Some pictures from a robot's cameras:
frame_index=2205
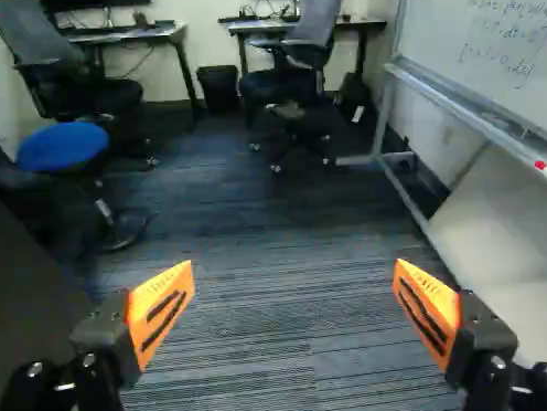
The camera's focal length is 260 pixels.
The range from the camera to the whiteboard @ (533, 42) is twenty-five inches.
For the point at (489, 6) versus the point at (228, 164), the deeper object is the point at (228, 164).
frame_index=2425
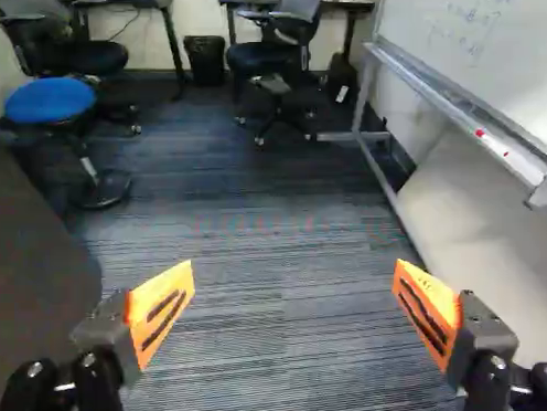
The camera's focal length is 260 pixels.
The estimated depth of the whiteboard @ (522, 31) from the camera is twenty-four inches.
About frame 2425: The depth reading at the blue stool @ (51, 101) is forty-three inches.
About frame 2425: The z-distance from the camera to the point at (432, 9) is thirty-eight inches.
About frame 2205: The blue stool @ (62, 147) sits forty-two inches from the camera.
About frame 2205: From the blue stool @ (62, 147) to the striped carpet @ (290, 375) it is forty-eight inches.
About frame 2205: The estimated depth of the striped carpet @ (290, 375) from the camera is thirty-five inches.
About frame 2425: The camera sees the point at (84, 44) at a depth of seventy-one inches.
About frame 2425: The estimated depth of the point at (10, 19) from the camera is fifty-two inches.
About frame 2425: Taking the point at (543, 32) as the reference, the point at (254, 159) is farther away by forty-eight inches.
